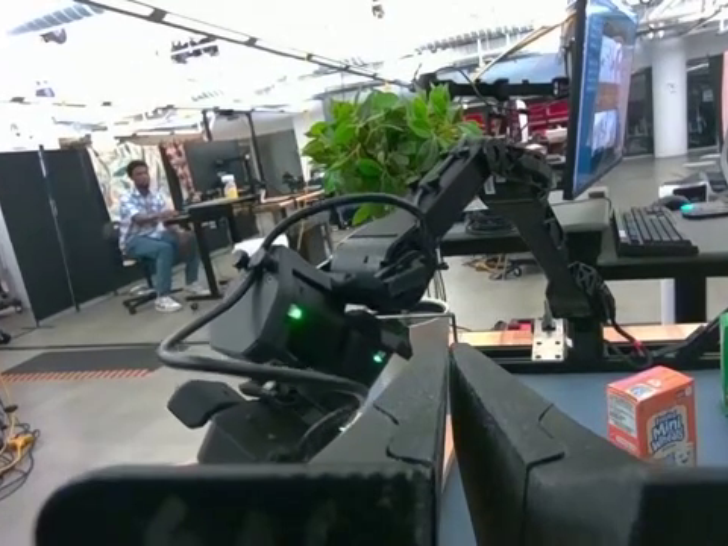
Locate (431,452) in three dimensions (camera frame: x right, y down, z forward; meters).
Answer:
(0.009, 0.022, 0.061)

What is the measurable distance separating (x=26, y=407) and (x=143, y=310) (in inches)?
66.85

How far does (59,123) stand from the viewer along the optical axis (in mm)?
5236

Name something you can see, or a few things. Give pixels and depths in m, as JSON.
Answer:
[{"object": "person", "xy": [147, 228], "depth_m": 4.437}]

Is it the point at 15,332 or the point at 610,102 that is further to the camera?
the point at 15,332

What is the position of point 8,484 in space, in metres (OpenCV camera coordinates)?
(-1.567, 0.937, 2.271)

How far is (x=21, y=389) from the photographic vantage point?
3.352 meters

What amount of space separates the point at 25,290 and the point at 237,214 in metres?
2.011

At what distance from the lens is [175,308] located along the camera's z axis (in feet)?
14.783

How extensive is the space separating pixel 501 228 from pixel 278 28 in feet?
13.692

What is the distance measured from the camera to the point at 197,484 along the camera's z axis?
0.036 metres

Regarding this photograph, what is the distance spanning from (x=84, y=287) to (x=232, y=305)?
17.210 feet

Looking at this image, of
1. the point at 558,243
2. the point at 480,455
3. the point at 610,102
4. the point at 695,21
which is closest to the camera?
the point at 480,455

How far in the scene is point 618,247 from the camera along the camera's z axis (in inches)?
41.77

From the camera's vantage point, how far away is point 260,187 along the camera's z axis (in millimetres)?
4372

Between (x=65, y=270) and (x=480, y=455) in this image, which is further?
(x=65, y=270)

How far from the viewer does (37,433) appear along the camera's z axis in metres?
2.691

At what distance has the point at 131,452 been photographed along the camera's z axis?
2.327m
